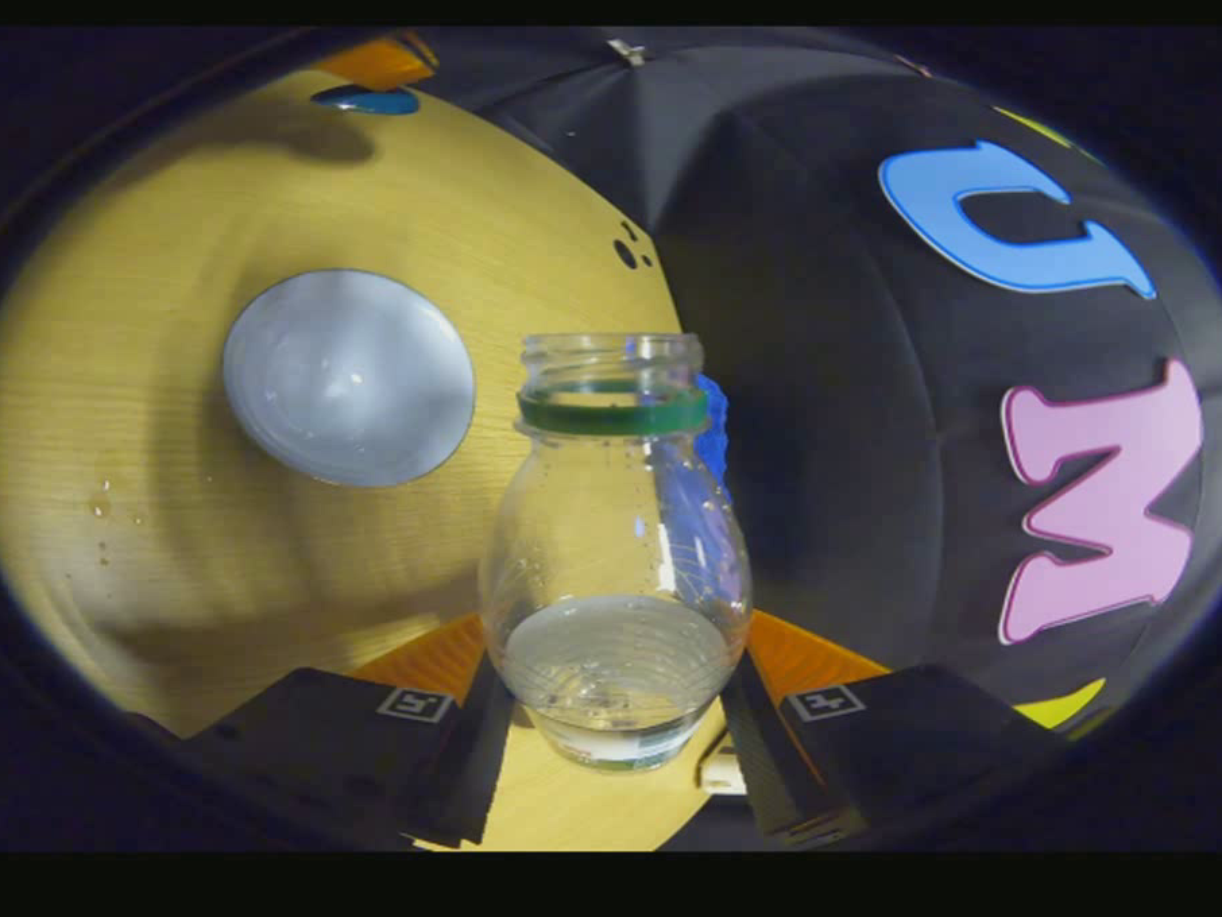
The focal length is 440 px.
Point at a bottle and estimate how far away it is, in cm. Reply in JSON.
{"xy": [615, 565], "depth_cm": 8.7}
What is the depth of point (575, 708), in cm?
9.2
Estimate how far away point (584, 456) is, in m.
0.086
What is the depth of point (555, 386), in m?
0.081
